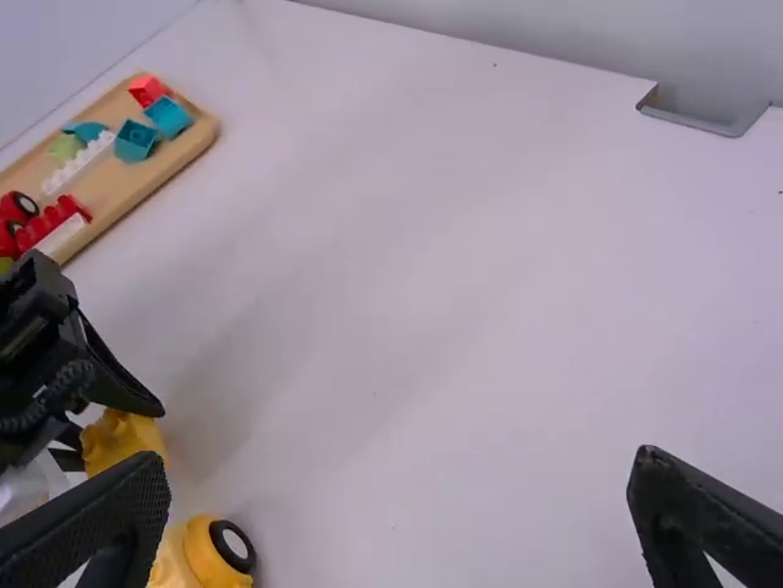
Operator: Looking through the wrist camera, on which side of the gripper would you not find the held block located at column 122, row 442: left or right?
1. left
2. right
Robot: 2
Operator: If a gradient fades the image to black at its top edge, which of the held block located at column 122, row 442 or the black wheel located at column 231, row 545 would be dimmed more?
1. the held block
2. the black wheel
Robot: 1
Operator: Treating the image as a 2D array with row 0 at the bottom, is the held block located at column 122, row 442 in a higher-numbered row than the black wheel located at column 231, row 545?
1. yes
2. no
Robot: 1
